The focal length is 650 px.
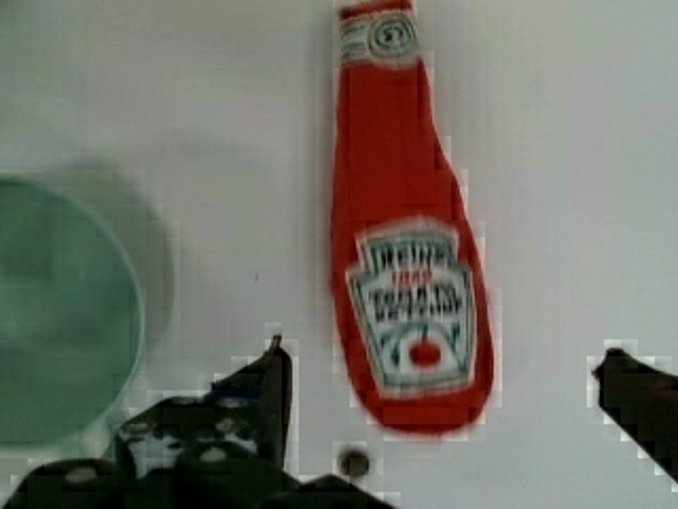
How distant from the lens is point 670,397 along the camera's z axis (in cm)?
14.0

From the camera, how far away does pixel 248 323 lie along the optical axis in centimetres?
33.2

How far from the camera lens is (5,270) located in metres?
0.328

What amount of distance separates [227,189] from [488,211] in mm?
136

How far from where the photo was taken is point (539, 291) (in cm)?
33.3

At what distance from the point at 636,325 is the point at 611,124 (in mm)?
104

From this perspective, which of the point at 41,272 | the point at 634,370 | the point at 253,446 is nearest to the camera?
the point at 253,446

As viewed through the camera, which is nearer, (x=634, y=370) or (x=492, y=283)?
(x=634, y=370)

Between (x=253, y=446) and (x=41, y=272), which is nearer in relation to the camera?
(x=253, y=446)

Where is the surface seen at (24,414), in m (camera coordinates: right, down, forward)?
(-0.152, 0.077, 0.313)

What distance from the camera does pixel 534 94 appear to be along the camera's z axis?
34.5cm

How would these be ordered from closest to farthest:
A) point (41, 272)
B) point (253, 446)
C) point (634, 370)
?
point (253, 446) < point (634, 370) < point (41, 272)

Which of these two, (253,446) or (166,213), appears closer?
(253,446)

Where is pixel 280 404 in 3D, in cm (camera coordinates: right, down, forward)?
(-1.1, 2.8, 12.3)

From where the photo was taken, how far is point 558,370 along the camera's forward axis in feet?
1.073

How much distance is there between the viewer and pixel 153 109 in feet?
1.109

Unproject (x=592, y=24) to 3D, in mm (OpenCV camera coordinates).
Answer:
(133, -121, 349)

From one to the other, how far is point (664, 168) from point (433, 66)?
0.428ft

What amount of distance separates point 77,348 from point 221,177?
114 mm

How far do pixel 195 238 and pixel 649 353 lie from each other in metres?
0.236

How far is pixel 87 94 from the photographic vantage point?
1.102ft

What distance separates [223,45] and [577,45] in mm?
186

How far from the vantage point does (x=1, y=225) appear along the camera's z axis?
0.324m
